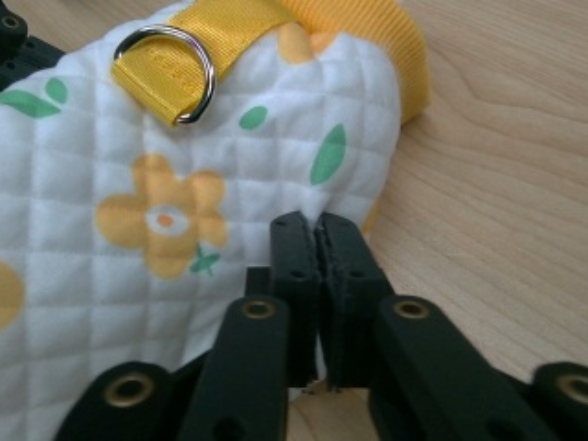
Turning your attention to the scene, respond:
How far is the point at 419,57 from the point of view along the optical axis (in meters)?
0.125

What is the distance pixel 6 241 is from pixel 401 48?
0.338 ft

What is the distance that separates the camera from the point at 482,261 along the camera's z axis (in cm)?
12.4

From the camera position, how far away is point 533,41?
0.159 meters

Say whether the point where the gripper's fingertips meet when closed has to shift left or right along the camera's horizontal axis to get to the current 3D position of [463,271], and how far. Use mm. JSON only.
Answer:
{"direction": "right", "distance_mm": 48}

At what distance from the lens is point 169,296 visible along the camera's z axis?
0.087 meters

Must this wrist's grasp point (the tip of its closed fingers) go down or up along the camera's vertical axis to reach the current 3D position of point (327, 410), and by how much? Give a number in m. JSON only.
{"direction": "down", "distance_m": 0.047}

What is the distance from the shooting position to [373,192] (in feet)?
0.361

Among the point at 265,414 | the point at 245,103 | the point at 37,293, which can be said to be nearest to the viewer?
the point at 265,414

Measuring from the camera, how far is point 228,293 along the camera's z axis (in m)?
0.096

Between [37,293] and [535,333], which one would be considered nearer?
[37,293]

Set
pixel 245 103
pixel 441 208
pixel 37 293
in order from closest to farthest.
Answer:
pixel 37 293 < pixel 245 103 < pixel 441 208

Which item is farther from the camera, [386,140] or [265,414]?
[386,140]

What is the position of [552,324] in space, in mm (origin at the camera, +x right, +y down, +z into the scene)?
(70, 28, 112)

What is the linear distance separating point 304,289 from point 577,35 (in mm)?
156

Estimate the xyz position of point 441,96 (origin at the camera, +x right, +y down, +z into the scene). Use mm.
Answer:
(57, -48, 156)

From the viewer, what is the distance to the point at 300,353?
7.7 cm

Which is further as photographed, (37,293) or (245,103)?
(245,103)

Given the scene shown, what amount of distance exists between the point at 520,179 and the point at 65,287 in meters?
0.135

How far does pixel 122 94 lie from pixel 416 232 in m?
0.096

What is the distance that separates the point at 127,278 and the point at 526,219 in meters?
0.117

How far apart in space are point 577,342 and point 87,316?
12.1cm

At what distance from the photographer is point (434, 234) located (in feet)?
0.429

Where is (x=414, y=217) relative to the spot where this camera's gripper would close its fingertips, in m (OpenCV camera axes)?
(0.037, -0.007, 0.022)

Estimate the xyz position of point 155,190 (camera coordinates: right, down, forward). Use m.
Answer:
(-0.030, -0.007, 0.086)

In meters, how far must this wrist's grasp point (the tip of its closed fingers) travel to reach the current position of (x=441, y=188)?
0.056

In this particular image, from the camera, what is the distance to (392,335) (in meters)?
0.065
